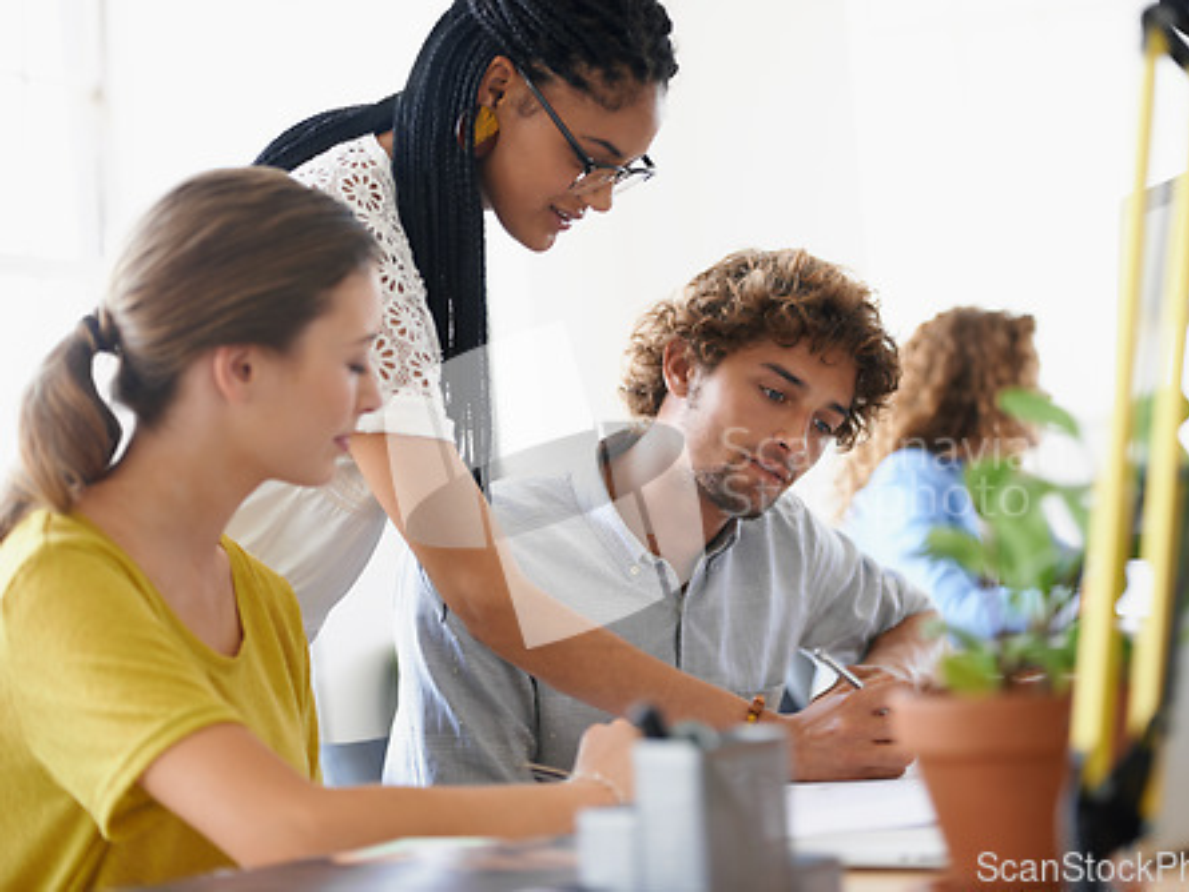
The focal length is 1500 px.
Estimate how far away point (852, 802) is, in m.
1.23
